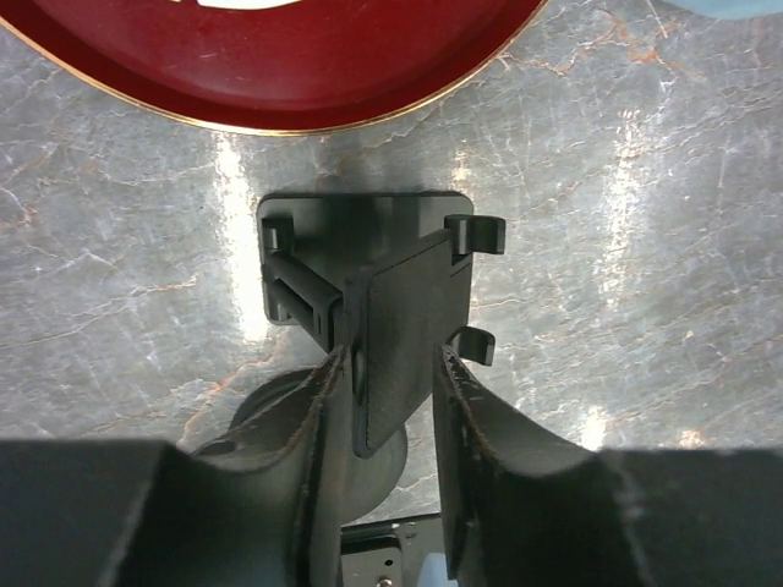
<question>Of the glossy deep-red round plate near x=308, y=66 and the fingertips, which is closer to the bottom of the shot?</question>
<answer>the fingertips</answer>
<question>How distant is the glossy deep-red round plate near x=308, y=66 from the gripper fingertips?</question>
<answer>15.2 cm</answer>
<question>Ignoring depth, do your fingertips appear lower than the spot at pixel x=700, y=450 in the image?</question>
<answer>no</answer>
